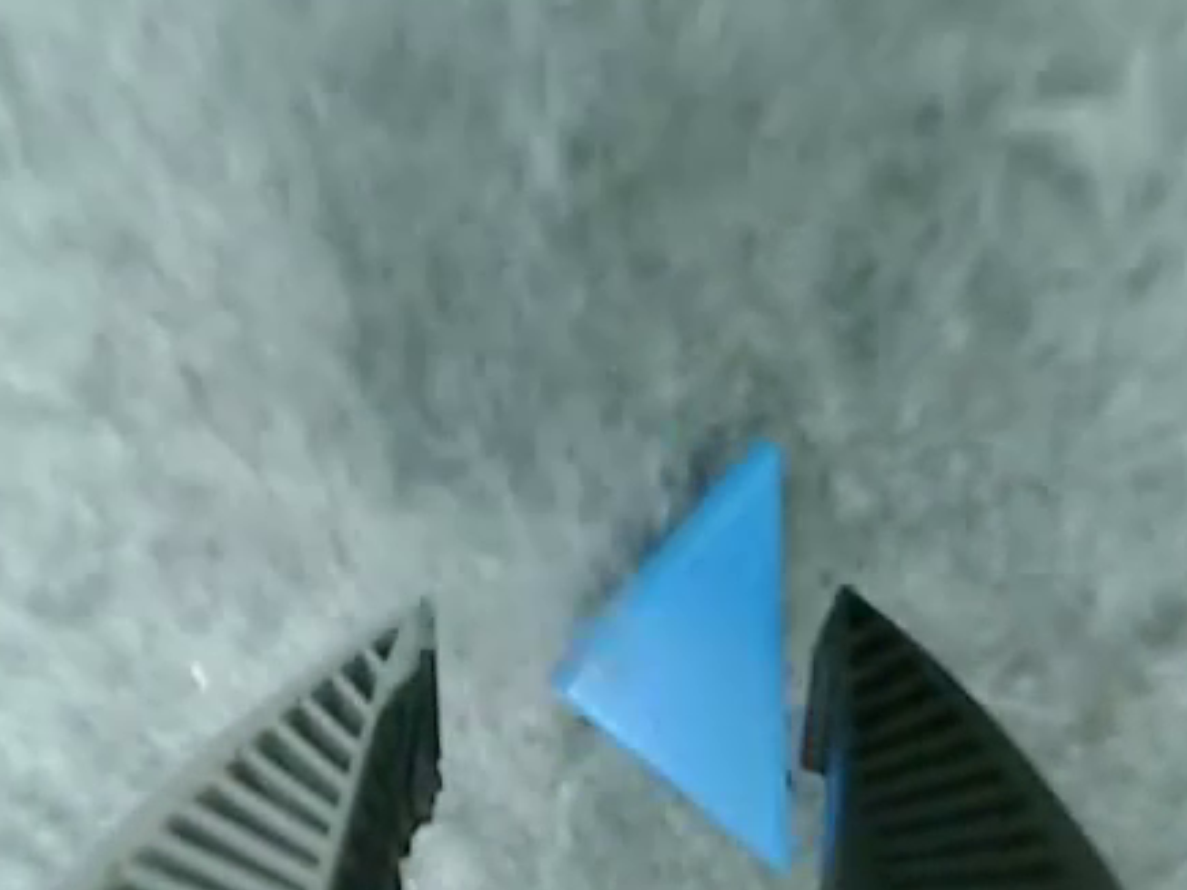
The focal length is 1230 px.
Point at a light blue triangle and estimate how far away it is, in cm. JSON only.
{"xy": [672, 670], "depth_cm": 13.4}
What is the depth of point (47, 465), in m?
0.135
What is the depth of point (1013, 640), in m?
0.141
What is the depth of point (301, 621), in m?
0.140
